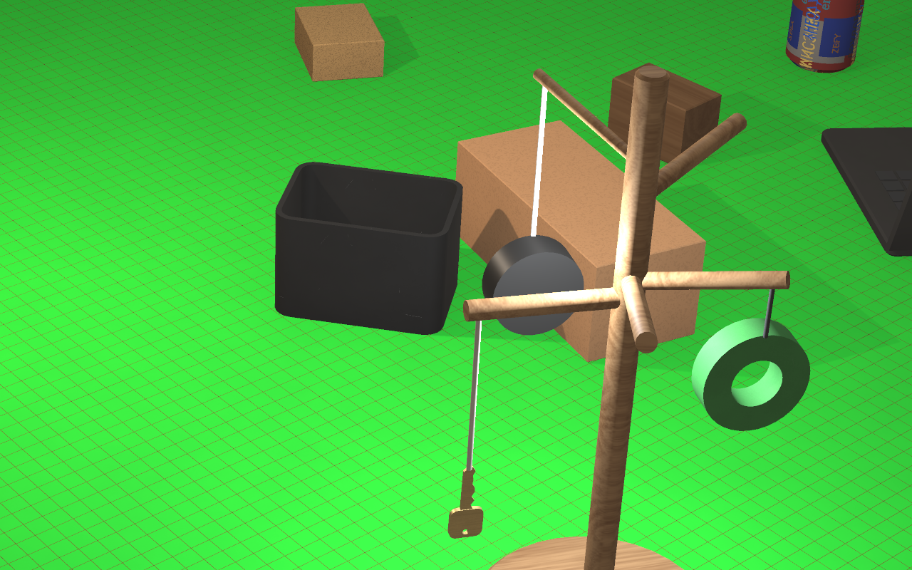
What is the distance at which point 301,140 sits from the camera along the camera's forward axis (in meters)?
1.946

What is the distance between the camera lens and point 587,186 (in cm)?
172.0

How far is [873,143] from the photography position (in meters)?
1.970

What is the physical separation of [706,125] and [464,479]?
723 mm

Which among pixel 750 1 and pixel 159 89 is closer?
pixel 159 89

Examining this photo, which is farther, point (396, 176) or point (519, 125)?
point (519, 125)

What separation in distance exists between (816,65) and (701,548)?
77.4cm

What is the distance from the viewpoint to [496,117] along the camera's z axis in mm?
2003

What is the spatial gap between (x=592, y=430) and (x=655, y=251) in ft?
0.497

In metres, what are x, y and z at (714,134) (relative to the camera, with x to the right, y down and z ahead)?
(0.152, -0.089, 1.276)

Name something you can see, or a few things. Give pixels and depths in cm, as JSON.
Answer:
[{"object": "box", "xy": [338, 42], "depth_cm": 203.5}]

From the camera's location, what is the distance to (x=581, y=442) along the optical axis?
156.8 cm

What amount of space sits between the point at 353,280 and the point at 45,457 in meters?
0.284

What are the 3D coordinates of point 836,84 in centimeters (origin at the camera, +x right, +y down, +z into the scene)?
(37.0, -19.5, 210.0)

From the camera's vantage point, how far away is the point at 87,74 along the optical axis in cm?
203.7

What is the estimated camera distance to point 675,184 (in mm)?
1909

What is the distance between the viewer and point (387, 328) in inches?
66.25

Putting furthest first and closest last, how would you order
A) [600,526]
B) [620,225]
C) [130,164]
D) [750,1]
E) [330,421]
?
1. [750,1]
2. [130,164]
3. [330,421]
4. [600,526]
5. [620,225]
